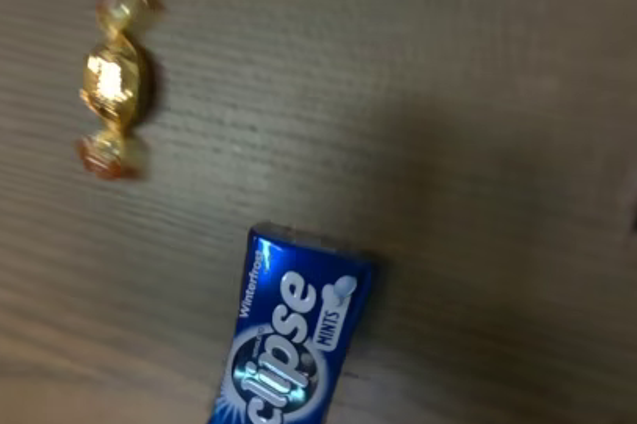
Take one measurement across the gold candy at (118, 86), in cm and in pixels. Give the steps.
Real span ≈ 2.1 cm
Edges: (84, 83), (154, 90)
Span in the image = sqrt((154 - 84)^2 + (90 - 83)^2) = 70 px
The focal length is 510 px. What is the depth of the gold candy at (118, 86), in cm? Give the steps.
Distance = focal length * real span / span in the image = 510 * 2.1 / 70 = 15.3 cm
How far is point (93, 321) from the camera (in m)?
0.18
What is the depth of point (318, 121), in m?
0.16
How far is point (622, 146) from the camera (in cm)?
14.4
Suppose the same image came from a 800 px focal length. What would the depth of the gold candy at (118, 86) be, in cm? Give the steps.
Distance = focal length * real span / span in the image = 800 * 2.1 / 70 = 24.0 cm
